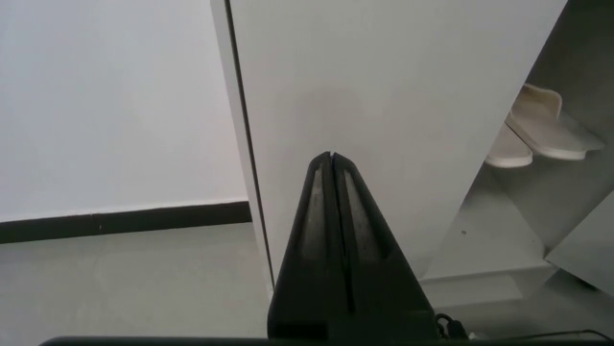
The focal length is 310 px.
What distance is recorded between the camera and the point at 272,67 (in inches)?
8.80

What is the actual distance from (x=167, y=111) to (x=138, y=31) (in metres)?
0.143

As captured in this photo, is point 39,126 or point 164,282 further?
point 164,282

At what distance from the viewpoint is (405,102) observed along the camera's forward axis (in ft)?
0.870

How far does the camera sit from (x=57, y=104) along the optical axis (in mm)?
541

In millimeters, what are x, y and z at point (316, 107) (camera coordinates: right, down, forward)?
(8, -56, 253)

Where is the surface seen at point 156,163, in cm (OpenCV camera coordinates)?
(-31.1, -2.8, 65.4)

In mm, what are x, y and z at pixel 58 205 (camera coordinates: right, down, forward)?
(-557, 63, 702)

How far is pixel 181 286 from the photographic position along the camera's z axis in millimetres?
687

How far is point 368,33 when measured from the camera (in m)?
0.219

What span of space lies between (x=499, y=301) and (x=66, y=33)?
36.63 inches

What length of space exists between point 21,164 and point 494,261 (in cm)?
93.3

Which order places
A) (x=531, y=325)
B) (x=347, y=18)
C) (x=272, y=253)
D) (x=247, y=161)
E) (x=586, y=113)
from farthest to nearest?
(x=531, y=325), (x=586, y=113), (x=272, y=253), (x=247, y=161), (x=347, y=18)

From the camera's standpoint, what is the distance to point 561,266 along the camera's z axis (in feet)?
1.804

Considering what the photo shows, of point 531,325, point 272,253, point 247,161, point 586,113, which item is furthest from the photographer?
point 531,325

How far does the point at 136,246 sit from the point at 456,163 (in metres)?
0.727

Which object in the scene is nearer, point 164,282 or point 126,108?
point 126,108

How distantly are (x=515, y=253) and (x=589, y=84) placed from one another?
0.309m

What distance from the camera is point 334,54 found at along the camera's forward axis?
0.225m

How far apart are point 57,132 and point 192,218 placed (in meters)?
0.322

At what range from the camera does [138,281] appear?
695 millimetres

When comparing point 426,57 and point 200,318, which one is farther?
point 200,318

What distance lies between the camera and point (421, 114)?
277 millimetres
